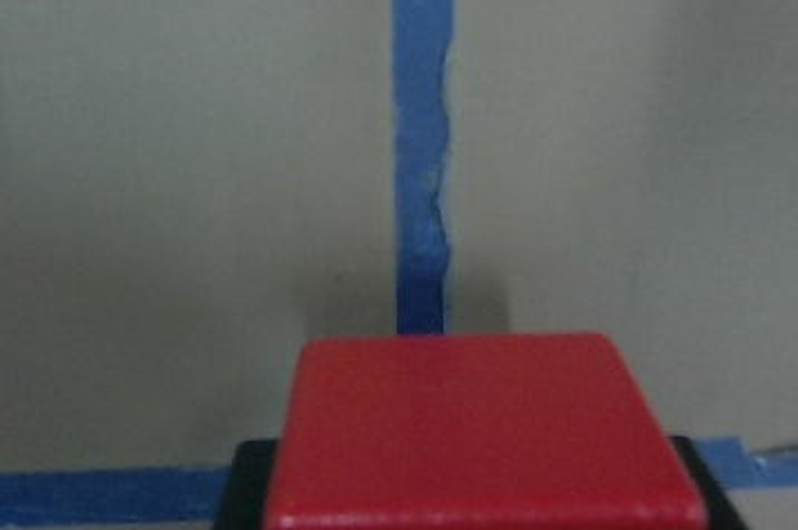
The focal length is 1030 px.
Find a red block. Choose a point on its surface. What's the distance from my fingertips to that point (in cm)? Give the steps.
Where the fingertips would meet: at (460, 494), depth: about 16.0 cm
Red block: at (487, 497), depth: about 12.0 cm
Forward = object depth - fingertip depth = 12.0 - 16.0 = -4.0 cm
Right of the fingertips: about 0.0 cm
Down from the fingertips: about -1.4 cm
Total distance = sqrt(forward^2 + right^2 + down^2) = sqrt((-4.0)^2 + 0.0^2 + (-1.4)^2) = 4.2 cm
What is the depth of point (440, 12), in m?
0.16
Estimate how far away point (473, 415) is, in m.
0.13
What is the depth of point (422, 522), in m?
0.12
